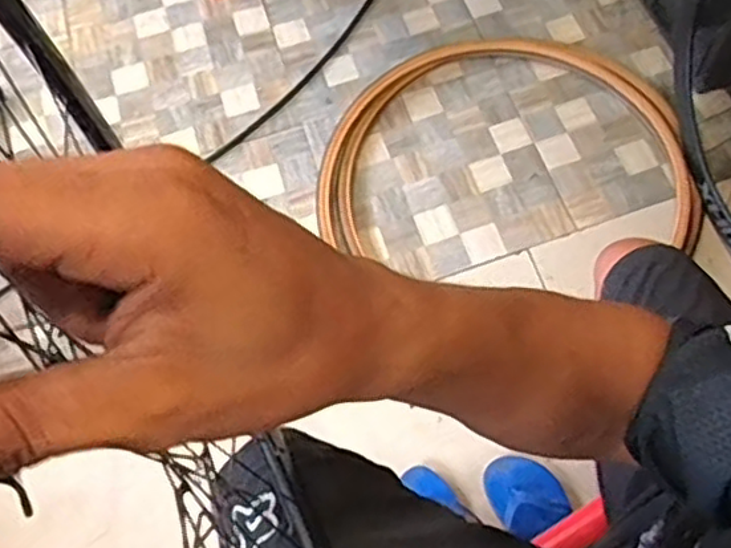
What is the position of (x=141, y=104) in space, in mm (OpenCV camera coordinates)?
(-422, -326, 1508)

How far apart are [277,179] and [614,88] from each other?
650mm

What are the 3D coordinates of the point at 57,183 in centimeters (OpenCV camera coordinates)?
(-7.1, -2.1, 18.8)

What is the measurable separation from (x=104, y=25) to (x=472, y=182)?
2.740 ft

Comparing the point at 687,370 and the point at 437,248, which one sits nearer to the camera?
the point at 687,370

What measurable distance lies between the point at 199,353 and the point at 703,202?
1211 mm

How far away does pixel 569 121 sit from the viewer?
1382mm

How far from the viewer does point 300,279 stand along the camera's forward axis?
0.699 feet

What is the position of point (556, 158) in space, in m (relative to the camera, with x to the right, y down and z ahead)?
(0.350, -0.211, 1.355)

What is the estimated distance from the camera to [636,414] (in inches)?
14.81

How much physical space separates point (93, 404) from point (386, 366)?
0.272 feet

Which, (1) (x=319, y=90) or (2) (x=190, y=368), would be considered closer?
(2) (x=190, y=368)

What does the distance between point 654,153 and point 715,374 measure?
106.0 cm

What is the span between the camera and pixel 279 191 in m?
1.399

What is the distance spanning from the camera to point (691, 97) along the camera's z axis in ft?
4.324

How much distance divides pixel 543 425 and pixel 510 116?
1164mm

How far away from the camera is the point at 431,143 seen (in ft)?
4.579

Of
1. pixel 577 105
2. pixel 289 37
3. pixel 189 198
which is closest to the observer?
pixel 189 198

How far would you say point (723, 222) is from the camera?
1.208m

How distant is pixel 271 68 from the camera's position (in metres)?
1.516

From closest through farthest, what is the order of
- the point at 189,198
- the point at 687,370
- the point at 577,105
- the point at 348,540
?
the point at 189,198 < the point at 687,370 < the point at 348,540 < the point at 577,105

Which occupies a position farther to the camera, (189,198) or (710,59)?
(710,59)

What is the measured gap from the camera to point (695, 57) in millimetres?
1239
